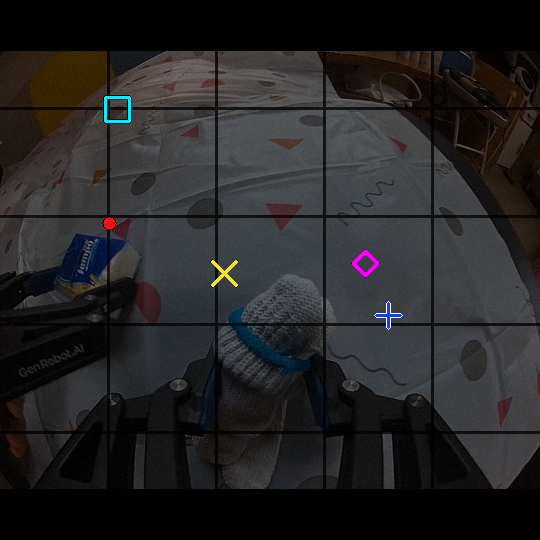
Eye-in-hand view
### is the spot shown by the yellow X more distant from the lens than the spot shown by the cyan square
no

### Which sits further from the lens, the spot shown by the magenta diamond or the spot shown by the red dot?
The spot shown by the red dot.

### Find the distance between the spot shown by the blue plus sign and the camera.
Estimated at 131 millimeters.

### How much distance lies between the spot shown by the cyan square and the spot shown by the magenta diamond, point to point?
It comes to 377 millimeters.

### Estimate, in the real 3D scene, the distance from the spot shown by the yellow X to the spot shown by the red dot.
The distance is about 143 millimeters.

